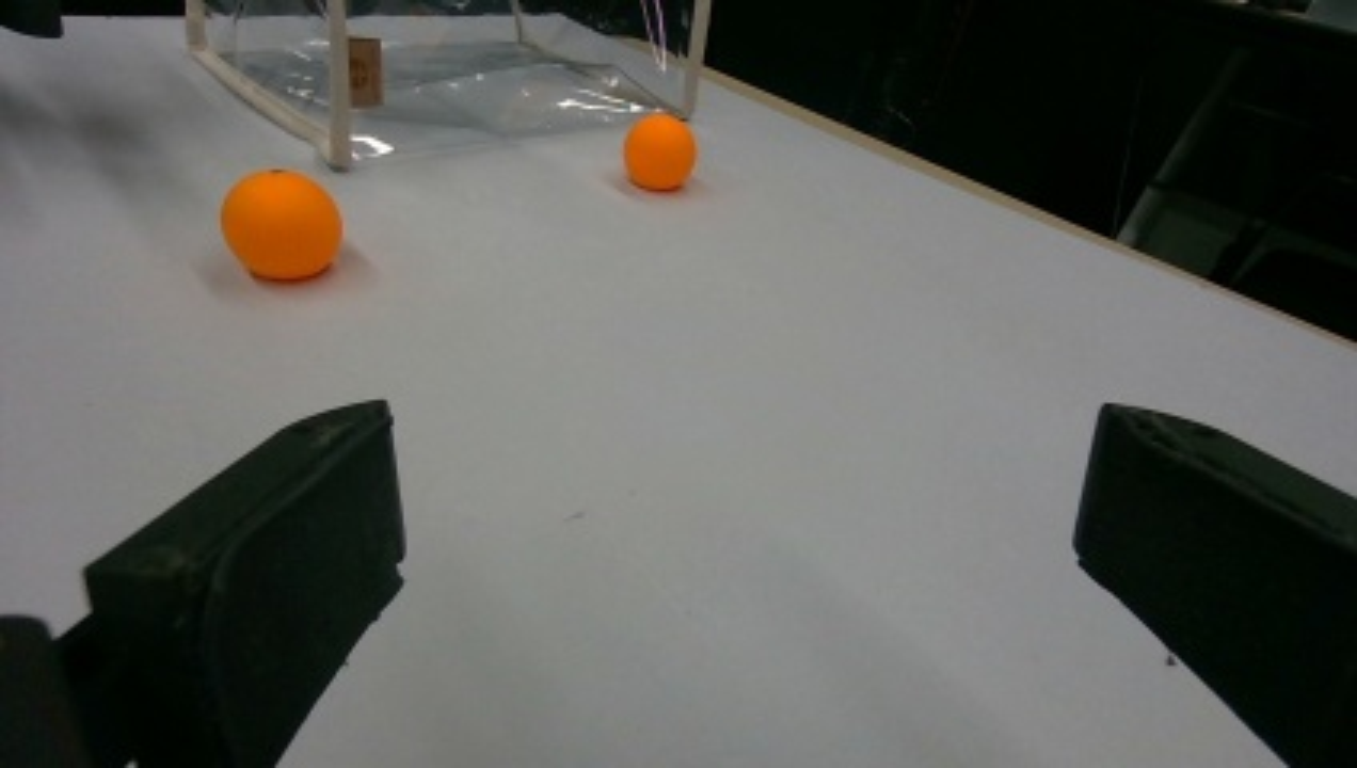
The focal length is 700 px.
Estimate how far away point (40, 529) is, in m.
0.171
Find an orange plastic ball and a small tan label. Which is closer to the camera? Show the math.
Orange plastic ball: pixel (280, 212), depth: about 24.5 cm
Small tan label: pixel (366, 46), depth: about 32.4 cm
Depths: 24.5 < 32.4
Closer: orange plastic ball
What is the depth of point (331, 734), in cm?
14.6
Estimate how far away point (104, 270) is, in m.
0.254
